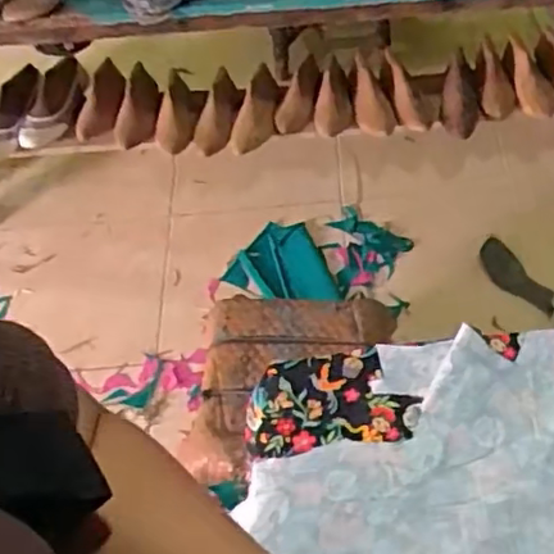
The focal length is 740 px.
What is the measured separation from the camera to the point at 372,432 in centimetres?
60.8

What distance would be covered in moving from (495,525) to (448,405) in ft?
0.342

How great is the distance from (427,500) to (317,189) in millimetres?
1214

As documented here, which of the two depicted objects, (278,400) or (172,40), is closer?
(278,400)

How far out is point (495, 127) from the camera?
1718mm

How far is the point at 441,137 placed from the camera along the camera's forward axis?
1765 mm

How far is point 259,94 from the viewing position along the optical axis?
5.212 feet

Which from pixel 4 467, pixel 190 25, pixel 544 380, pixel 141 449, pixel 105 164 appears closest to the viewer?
pixel 4 467

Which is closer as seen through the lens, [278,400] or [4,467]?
[4,467]

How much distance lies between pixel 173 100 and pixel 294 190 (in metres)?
0.334

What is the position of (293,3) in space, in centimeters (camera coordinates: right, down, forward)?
(3.0, -42.3, 116.7)

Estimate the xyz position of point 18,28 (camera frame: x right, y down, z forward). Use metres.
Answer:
(-0.387, -0.378, 1.217)

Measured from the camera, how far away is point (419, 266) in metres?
1.548

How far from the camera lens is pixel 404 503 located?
0.565 meters

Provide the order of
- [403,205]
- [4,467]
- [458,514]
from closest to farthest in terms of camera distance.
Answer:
[4,467]
[458,514]
[403,205]

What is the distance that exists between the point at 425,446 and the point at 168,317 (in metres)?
0.999

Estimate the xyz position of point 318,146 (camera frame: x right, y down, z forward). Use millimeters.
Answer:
(106, -310, 1782)

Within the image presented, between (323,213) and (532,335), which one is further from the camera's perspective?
(323,213)

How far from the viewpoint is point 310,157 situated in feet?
5.829

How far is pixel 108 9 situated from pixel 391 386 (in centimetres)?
84.1

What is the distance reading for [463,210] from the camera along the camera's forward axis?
1610 mm

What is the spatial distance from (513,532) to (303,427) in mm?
190

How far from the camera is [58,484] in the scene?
30.0 cm
